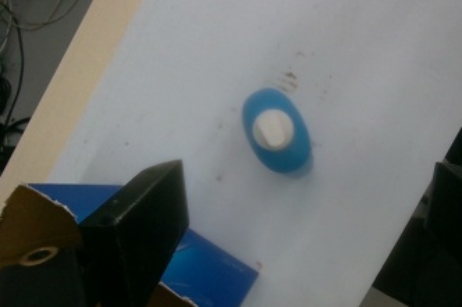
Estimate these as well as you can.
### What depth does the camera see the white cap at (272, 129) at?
The depth is 23.3 cm.

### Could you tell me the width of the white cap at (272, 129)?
Maybe 3.0 cm.

